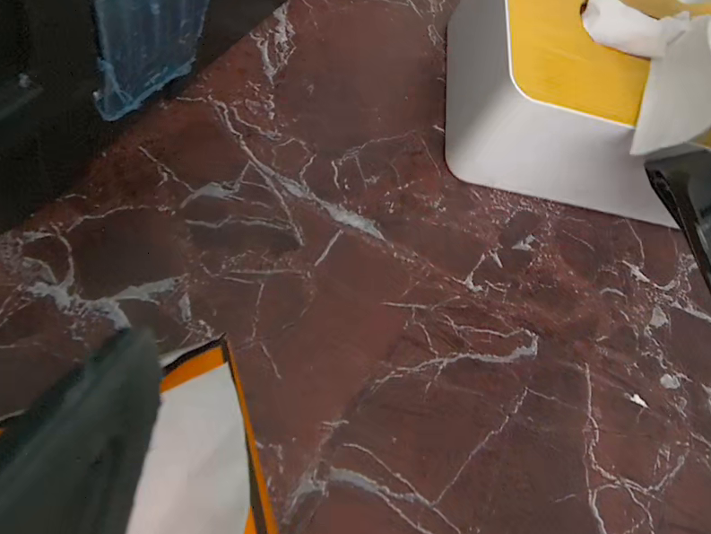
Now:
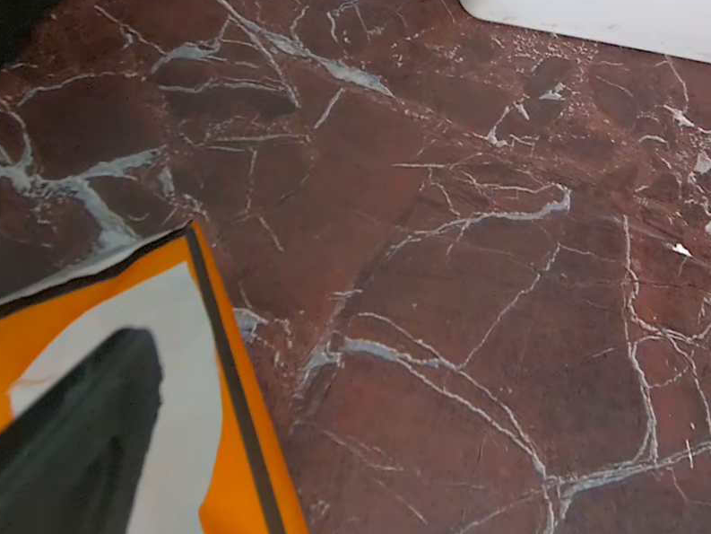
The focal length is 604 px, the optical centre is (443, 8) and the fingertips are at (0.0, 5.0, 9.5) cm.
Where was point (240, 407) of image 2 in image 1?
[254, 502]
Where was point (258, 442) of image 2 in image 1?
out of view
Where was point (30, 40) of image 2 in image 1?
[83, 174]
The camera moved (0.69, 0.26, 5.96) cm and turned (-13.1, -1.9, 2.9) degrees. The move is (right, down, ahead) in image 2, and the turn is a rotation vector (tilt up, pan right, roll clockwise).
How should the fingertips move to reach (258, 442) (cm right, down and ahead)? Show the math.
Match in image 1: out of view, so can't triangulate
Estimated depth ≈ 15.4 cm
Right of the camera ≈ -4.7 cm
Down from the camera ≈ 10.4 cm
From the fingertips = (right, down, depth) - fingertips = (-4.7, 10.4, 15.4) - (0.0, 5.0, 9.5) = (-4.7, 5.4, 5.9) cm
Between the fingers? no
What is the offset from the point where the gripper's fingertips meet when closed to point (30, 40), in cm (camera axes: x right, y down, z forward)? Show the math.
Match in image 1: (83, 174)
Lens distortion: small
With the camera's turn undone = (83, 174) rotated by (13.1, 1.9, -2.9) degrees = (127, 47)
Disparity in x = 127 - 30 = 97 px
Pixels from centre = 127 - 443 = -316 px
Depth = (focal length · move right - pixels from centre · move ahead) / disparity = (604 · 0.69 - (-316) · 5.96) / 97 = (416.76 - (-1883.36)) / 97 = 2300.12 / 97 = 23.7 cm
Right of the camera = (x - centre x) · depth / focal length = (30 - 443) · 23.7 / 604 = -16.2 cm
Down from the camera = (y - centre y) · depth / focal length = (40 - 8) · 23.7 / 604 = 1.3 cm
From the fingertips = (right, down, depth) - fingertips = (-16.2, 1.3, 23.7) - (0.0, 5.0, 9.5) = (-16.2, -3.7, 14.2) cm
Between the fingers? no
